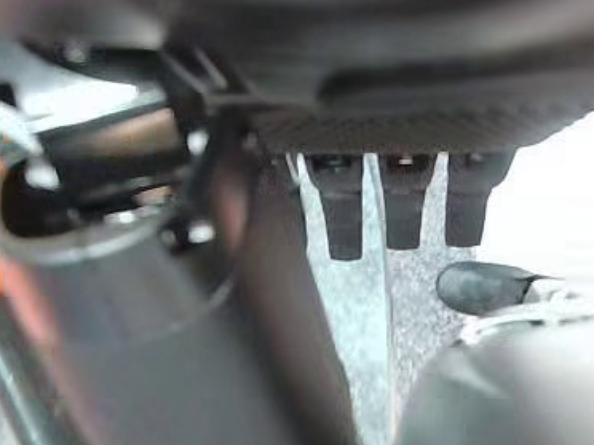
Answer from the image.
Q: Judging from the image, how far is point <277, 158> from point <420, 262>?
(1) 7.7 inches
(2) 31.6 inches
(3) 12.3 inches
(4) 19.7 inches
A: 4
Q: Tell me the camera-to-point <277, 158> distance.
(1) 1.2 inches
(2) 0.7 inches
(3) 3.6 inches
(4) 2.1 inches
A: 3
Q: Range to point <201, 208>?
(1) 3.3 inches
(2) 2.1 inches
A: 2
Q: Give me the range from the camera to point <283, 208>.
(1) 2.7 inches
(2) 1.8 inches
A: 1
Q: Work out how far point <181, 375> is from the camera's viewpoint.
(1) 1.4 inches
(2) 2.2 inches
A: 2
